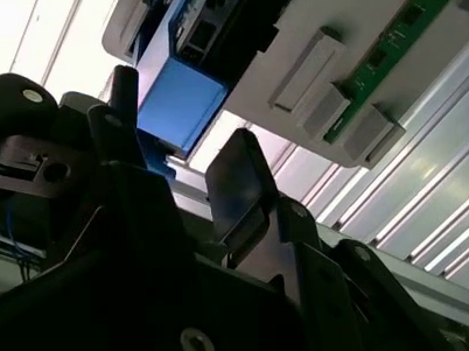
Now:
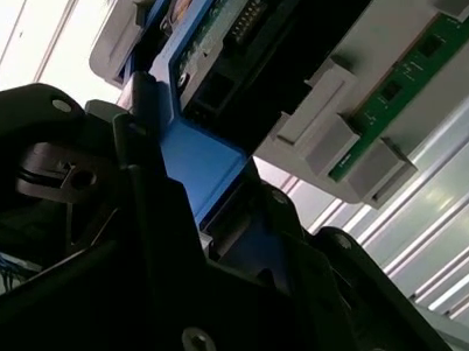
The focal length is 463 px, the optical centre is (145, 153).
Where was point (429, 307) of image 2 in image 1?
[425, 268]
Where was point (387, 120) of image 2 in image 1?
[375, 84]
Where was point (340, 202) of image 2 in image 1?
[336, 166]
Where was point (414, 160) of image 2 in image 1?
[404, 124]
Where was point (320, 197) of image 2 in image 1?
[317, 162]
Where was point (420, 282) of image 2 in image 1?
[414, 245]
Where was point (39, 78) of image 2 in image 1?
[55, 57]
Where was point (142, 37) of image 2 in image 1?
[149, 14]
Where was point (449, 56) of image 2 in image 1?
[428, 23]
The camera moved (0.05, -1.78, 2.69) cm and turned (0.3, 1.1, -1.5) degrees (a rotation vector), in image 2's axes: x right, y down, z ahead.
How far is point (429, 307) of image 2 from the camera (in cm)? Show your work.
In image 1: (425, 268)
Lens distortion: too large to triangulate
Depth by eye ≈ 37.7 cm
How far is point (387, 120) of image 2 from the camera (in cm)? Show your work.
In image 1: (375, 84)
Lens distortion: small
With the camera's turn undone = (375, 84) rotated by (-0.3, -1.1, 1.5) degrees = (366, 93)
Parallax in y = 93 - 120 = -27 px
Pixels from centre = 93 - 153 = -60 px
Depth = (focal length · move down - pixels from centre · move ahead) / parallax = (463 · (-1.78) - (-60) · 2.69) / (-27) = (-824.14 - (-161.4)) / (-27) = -662.74 / (-27) = 24.5 cm
